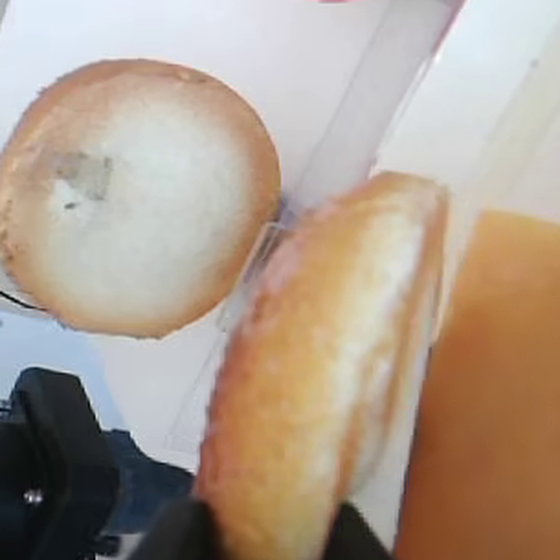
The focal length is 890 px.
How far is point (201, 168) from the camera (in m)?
0.287
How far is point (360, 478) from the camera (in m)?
0.119
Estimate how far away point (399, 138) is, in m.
0.249
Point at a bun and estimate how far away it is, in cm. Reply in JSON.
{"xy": [134, 190], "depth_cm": 28.4}
